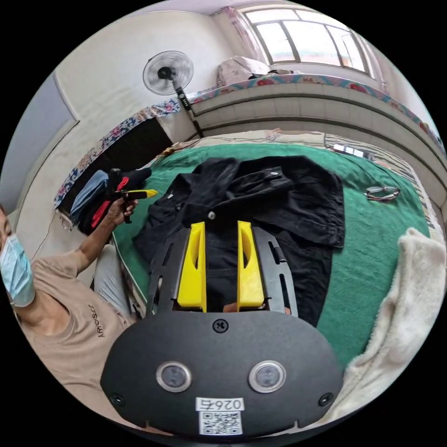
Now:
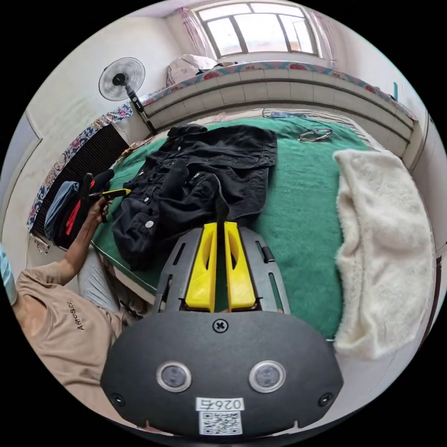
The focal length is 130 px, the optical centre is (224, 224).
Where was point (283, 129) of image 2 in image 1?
[350, 174]
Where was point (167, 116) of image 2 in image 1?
[215, 118]
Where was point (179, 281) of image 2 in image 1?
moved
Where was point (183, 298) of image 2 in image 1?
on the gripper
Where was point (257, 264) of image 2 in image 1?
moved
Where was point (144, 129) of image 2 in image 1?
[190, 127]
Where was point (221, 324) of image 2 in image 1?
on the gripper
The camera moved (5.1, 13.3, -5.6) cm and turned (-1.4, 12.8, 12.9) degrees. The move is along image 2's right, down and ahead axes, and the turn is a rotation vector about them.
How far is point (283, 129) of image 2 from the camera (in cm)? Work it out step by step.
Same point in image 1: (350, 174)
Lens distortion: too large to triangulate
Estimated depth ≈ 39.8 cm
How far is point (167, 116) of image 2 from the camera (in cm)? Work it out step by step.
Same point in image 1: (215, 118)
Lens distortion: too large to triangulate
Estimated depth ≈ 121.3 cm
